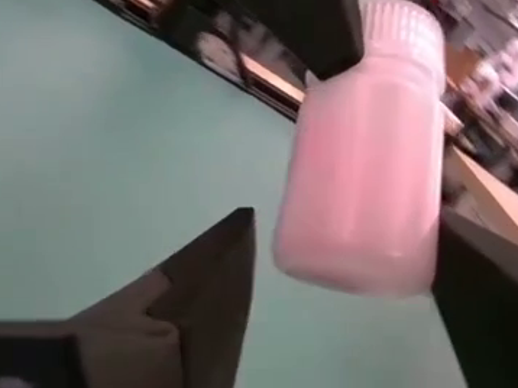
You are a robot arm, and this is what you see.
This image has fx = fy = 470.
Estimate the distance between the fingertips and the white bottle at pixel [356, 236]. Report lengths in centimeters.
1.5
